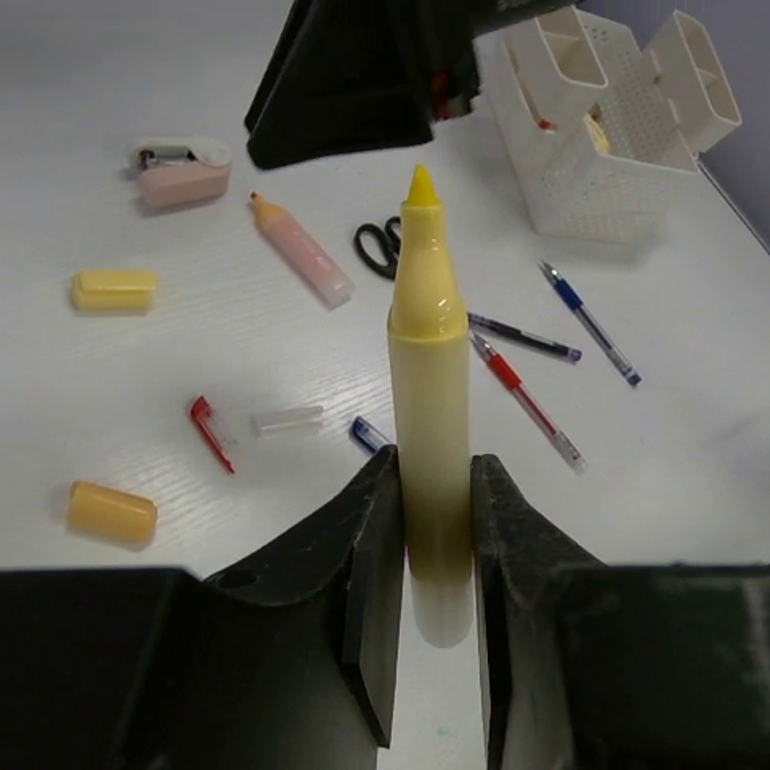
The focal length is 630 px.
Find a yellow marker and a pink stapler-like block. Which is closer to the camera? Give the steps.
Yellow marker: pixel (430, 348), depth ≈ 10.3 cm
Pink stapler-like block: pixel (183, 169), depth ≈ 41.4 cm
Compare the depths: 10.3 < 41.4
Closer to the camera: yellow marker
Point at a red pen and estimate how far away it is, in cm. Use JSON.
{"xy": [201, 416], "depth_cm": 36.4}
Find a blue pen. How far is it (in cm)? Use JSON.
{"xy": [562, 287], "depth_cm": 55.2}
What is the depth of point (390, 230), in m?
0.494
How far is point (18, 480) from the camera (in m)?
0.314
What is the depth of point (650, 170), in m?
0.527
